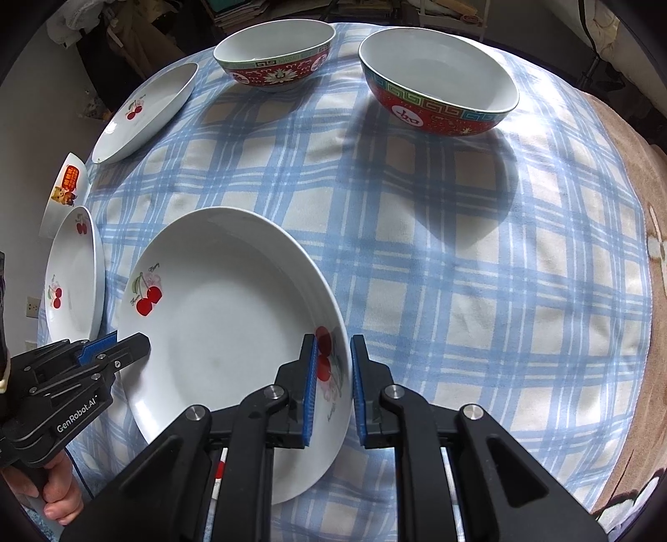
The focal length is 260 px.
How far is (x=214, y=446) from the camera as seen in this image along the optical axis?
0.06m

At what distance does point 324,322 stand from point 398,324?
0.138 feet

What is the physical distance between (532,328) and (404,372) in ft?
0.28

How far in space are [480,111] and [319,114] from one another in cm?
11.5

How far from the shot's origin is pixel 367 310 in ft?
0.46

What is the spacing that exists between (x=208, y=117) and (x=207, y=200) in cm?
9.3

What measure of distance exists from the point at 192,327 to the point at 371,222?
5.45 inches

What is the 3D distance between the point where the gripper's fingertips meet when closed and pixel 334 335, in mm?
19

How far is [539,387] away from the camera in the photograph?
11.0 cm

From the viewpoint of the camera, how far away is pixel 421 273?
0.452ft

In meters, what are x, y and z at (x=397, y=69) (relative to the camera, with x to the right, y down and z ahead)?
(0.049, -0.158, 0.144)

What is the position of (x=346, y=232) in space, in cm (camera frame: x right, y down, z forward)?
(0.8, -2.6, 14.8)

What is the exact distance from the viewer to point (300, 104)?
0.17m

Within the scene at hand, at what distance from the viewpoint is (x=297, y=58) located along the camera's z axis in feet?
0.48

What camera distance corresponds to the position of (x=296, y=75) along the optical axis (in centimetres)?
16.8

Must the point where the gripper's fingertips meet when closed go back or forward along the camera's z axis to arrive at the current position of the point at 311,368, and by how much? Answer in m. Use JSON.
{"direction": "back", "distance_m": 0.036}

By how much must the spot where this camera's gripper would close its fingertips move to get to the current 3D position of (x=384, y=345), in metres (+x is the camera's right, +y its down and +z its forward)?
(0.027, 0.001, 0.005)

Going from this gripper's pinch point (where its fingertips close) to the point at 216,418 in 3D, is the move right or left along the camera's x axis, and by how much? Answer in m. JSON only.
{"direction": "left", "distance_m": 0.040}

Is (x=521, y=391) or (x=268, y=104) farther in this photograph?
(x=268, y=104)

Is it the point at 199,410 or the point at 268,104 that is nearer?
the point at 199,410

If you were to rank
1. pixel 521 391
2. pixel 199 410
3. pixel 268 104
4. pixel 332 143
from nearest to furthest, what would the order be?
pixel 199 410, pixel 521 391, pixel 332 143, pixel 268 104

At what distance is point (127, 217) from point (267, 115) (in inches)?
6.52

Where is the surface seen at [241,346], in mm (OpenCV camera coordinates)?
(-56, 43, 147)

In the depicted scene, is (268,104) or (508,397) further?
(268,104)

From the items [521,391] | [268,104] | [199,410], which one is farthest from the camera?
[268,104]

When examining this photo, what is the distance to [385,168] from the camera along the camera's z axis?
0.15 m

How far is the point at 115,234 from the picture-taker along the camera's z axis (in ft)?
0.62
